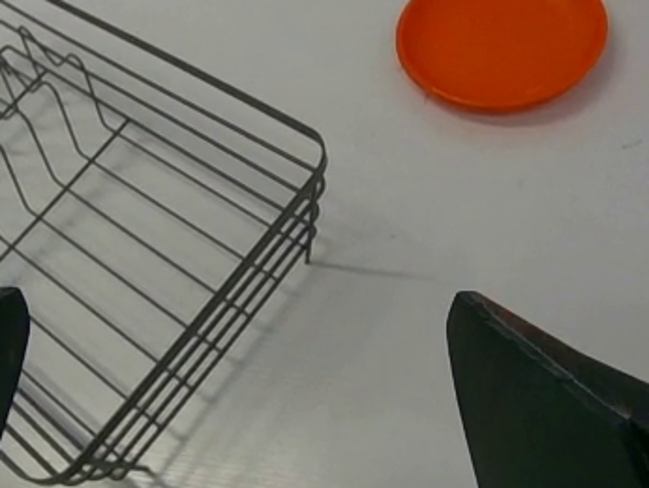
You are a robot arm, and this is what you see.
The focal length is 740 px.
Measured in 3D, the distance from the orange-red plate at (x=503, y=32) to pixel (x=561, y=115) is 0.086 meters.
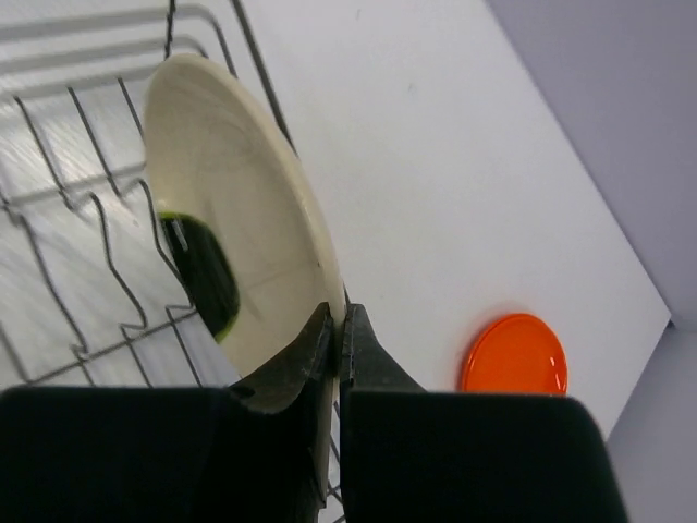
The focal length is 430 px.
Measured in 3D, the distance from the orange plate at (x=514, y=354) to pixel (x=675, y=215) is 0.275 meters.
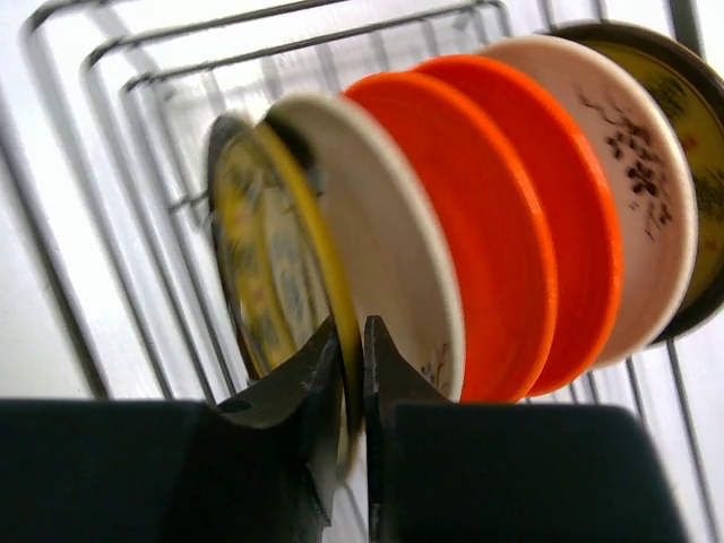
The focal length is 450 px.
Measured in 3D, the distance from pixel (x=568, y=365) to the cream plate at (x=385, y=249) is 0.083 meters.
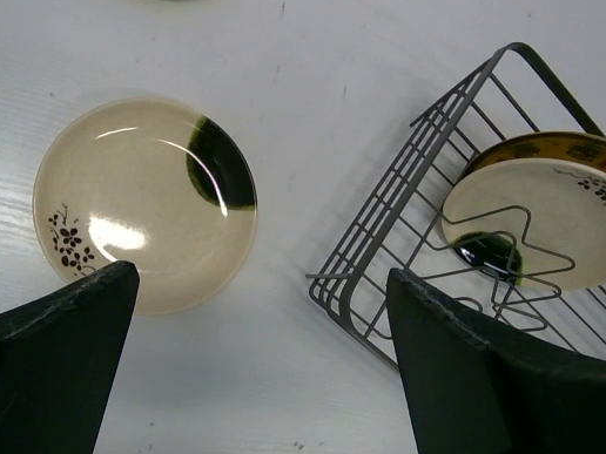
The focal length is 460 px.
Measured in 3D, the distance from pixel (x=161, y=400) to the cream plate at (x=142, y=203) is 0.141 meters.
